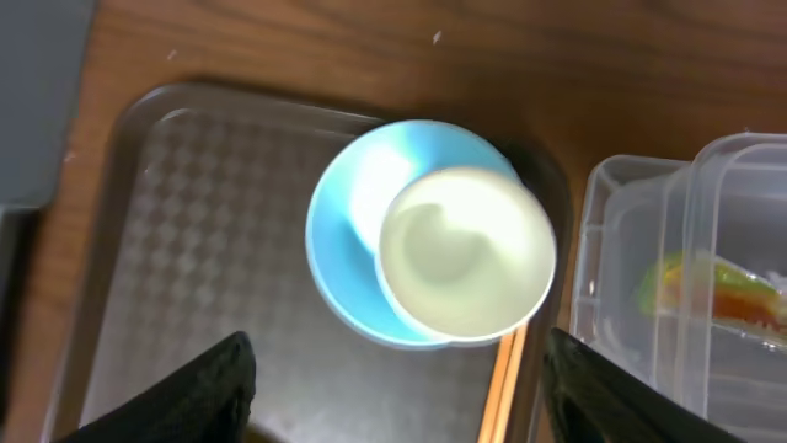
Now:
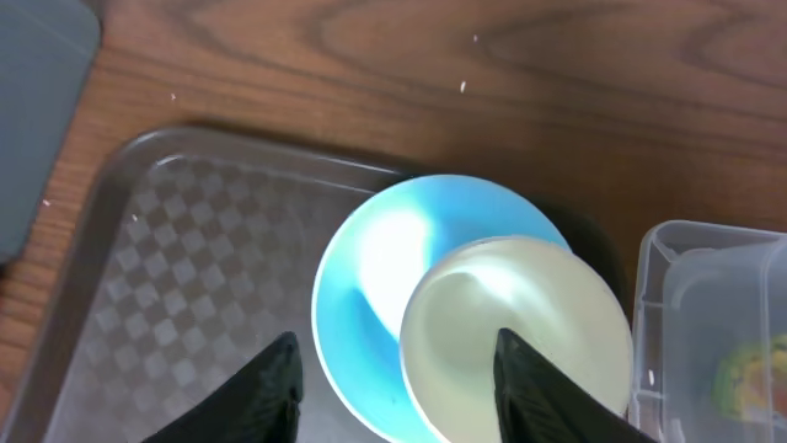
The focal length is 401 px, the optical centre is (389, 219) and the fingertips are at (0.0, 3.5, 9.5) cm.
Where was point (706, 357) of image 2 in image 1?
[635, 268]
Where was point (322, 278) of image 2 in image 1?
[314, 211]
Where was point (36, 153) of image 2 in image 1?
[55, 111]
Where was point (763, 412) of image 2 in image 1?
[677, 310]
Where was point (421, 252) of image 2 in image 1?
[397, 188]
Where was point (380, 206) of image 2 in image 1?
[361, 149]
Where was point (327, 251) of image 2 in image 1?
[317, 188]
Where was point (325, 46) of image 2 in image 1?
[310, 2]
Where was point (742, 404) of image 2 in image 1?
[659, 303]
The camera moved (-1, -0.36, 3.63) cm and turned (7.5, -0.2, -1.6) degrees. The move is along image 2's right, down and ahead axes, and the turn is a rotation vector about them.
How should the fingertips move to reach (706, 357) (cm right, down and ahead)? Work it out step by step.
Match in image 1: (635, 268)
Lens distortion: small
Without the rotation = (635, 268) rotated by (-7.5, 0.2, 1.6) degrees = (641, 330)
Shift in x = 641 - 706 = -65 px
Pixels from centre = 641 - 389 = 252 px
Depth = (focal length × move right - pixels from centre × move ahead) / shift = (401 × (-1) - 252 × 3.63) / (-65) = (-401 - 914.76) / (-65) = -1315.76 / (-65) = 20.2 cm
Right of the camera ≈ 16.2 cm
Down from the camera ≈ 7.1 cm
Offset = (right, down, depth) - fingertips = (16.2, 7.1, 20.2) - (0.0, 3.5, 9.5) = (16.2, 3.6, 10.7) cm
Would closing now pinch that exact spot? no
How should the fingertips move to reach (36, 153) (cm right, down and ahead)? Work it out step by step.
Match in image 1: (55, 111)
Lens distortion: small
Without the rotation = (55, 111) rotated by (-7.5, 0.2, 1.6) degrees = (69, 157)
Shift in x = 69 - 36 = 33 px
Pixels from centre = 69 - 389 = -320 px
Depth = (focal length × move right - pixels from centre × move ahead) / shift = (401 × (-1) - (-320) × 3.63) / 33 = (-401 - (-1161.6)) / 33 = 760.6 / 33 = 23.0 cm
Right of the camera ≈ -20.6 cm
Down from the camera ≈ -3.9 cm
Offset = (right, down, depth) - fingertips = (-20.6, -3.9, 23.0) - (0.0, 3.5, 9.5) = (-20.6, -7.4, 13.5) cm
Would closing now pinch that exact spot? no
